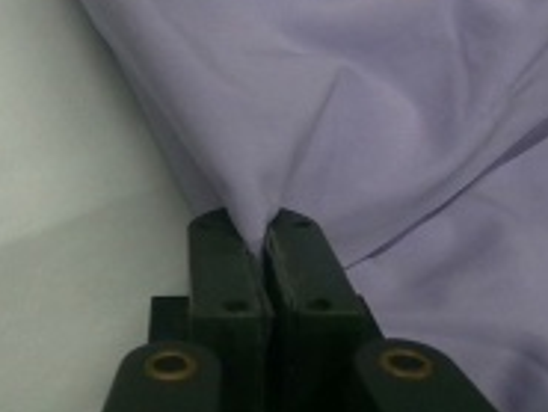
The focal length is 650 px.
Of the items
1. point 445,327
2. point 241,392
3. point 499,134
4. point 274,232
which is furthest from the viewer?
point 499,134

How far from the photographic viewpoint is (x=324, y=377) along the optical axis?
8.1cm

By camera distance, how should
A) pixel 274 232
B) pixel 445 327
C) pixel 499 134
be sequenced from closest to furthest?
1. pixel 274 232
2. pixel 445 327
3. pixel 499 134

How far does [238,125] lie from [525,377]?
0.251ft

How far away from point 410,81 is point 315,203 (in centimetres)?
4.4

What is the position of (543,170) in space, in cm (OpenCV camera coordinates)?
(6.6, -0.9, 16.7)

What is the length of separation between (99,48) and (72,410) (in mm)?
63

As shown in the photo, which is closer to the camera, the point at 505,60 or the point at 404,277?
the point at 404,277

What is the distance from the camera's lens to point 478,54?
0.16m

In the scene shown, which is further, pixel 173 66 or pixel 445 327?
pixel 445 327

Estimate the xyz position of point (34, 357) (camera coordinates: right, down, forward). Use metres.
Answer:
(-0.040, 0.025, 0.103)

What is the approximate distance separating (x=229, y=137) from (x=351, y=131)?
0.03 m

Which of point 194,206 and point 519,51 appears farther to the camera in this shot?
point 519,51

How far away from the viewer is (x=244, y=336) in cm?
7.8

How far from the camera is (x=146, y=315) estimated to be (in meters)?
0.11

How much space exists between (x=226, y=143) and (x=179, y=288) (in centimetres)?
2.7

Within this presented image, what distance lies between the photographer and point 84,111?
0.393 feet

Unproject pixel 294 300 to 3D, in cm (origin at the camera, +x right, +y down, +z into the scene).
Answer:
(0.2, 1.2, 8.2)

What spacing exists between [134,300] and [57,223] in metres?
0.02

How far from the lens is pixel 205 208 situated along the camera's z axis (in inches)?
4.32

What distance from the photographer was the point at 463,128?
0.14 metres

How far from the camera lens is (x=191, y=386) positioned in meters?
0.07

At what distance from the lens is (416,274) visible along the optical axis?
0.421 ft
